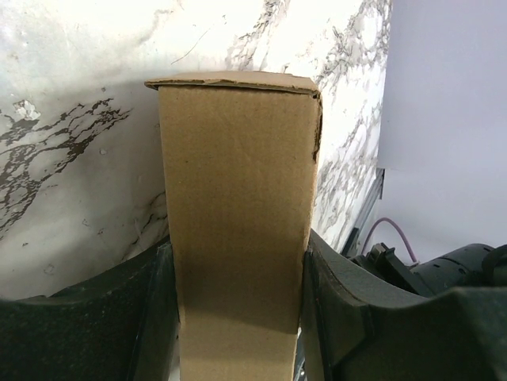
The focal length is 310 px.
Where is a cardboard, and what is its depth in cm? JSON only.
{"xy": [240, 130], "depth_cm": 9.7}
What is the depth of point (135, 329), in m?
0.08
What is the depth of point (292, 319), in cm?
12.2
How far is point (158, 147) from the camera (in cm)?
14.7
